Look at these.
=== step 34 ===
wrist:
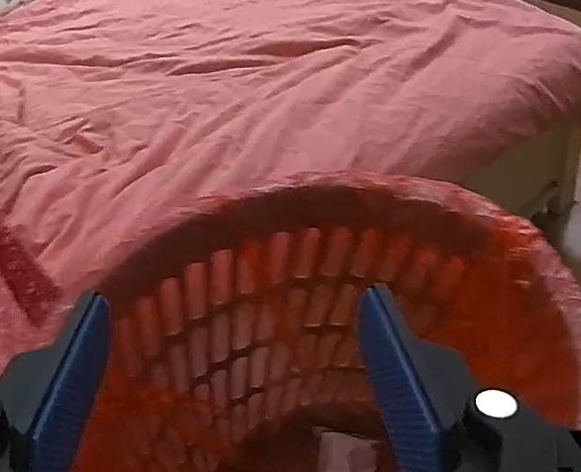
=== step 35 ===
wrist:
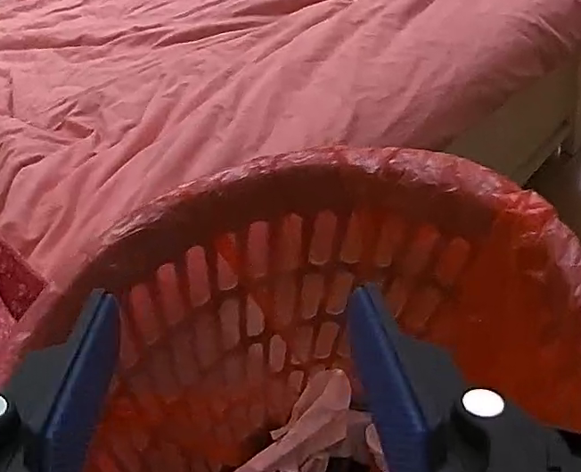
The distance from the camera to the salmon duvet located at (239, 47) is 0.924 m.
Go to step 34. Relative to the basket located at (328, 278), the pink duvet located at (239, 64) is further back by 0.701 m.
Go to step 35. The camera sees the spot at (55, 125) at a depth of 0.907 m.
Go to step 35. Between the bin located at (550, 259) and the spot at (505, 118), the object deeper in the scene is the spot at (505, 118).
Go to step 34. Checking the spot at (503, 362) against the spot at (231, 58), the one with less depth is the spot at (503, 362).
